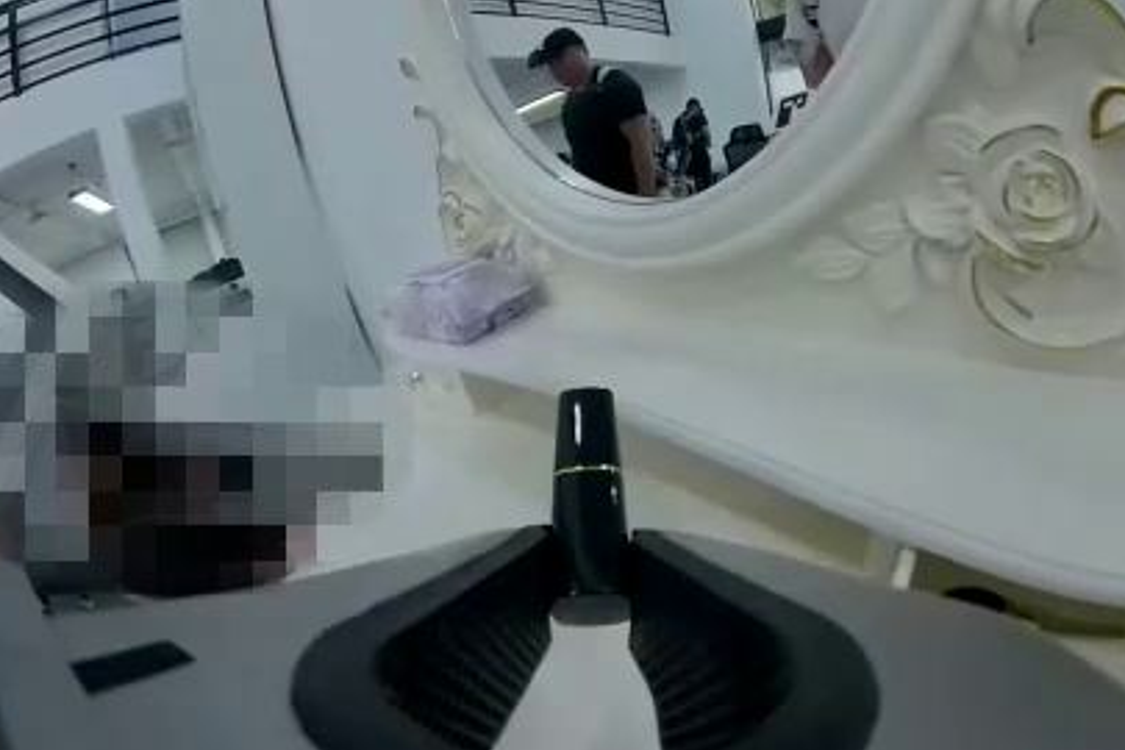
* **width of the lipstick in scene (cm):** 2.0
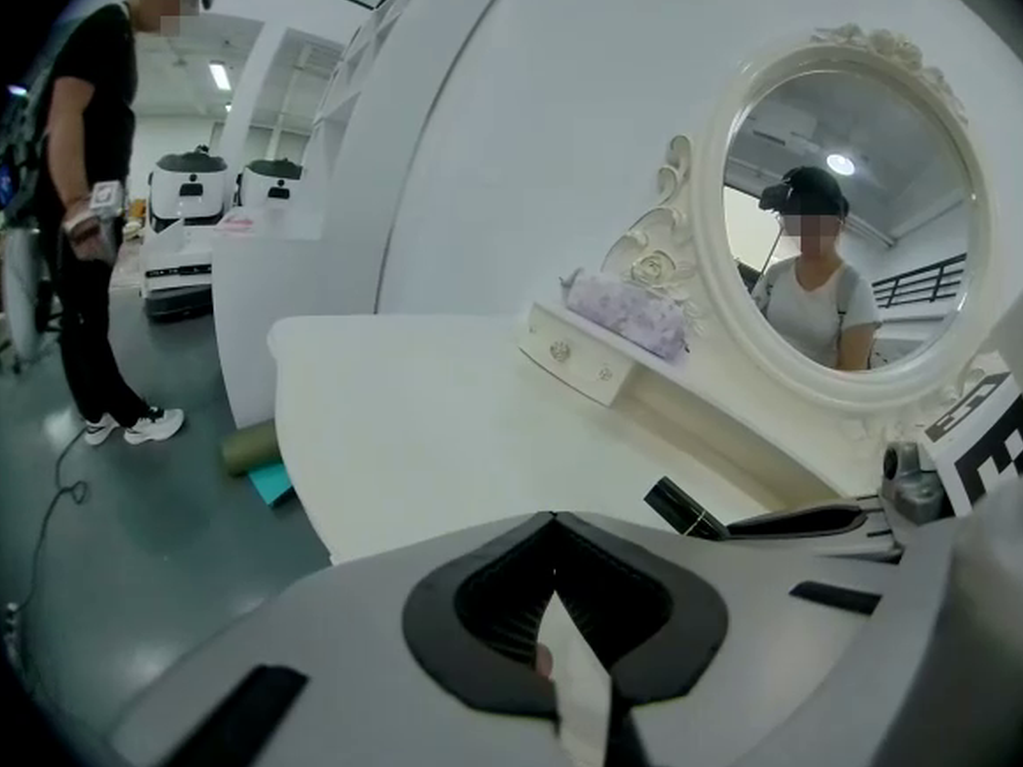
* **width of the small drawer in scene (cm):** 6.5
